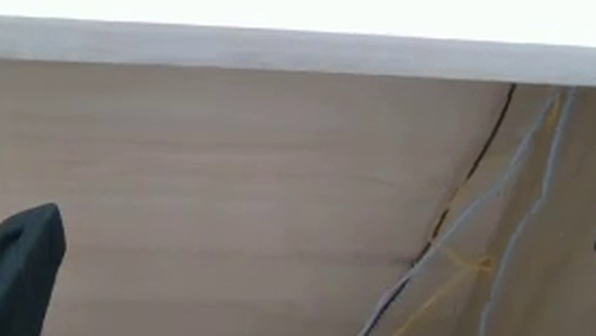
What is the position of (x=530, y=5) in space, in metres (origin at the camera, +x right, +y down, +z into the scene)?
(0.097, -0.067, 0.307)

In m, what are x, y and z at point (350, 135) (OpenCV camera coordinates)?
(0.060, -0.035, 0.839)

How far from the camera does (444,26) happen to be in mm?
286

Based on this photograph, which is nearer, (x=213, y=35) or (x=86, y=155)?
(x=213, y=35)

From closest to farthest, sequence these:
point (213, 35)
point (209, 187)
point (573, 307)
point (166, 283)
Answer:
1. point (213, 35)
2. point (573, 307)
3. point (209, 187)
4. point (166, 283)

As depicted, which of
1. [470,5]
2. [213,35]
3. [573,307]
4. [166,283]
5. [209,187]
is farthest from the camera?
[166,283]

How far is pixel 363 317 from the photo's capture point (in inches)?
41.85

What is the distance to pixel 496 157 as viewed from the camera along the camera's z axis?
0.877 meters

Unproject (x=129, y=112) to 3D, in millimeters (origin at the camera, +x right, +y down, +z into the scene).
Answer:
(-188, -60, 790)

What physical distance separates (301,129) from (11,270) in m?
0.726

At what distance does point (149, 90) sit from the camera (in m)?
0.775

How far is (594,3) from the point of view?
12.41 inches

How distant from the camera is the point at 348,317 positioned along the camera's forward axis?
3.478ft

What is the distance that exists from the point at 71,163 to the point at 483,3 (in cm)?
62.8

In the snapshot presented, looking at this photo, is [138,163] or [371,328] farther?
[371,328]

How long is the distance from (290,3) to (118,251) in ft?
2.331

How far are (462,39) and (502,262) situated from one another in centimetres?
71.2

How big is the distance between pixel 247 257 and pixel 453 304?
329mm

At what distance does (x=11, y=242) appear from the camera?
11.4cm

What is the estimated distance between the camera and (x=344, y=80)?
0.791 metres

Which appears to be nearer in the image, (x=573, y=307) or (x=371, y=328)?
(x=573, y=307)

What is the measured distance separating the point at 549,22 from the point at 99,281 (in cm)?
79.1

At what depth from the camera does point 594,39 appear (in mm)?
295
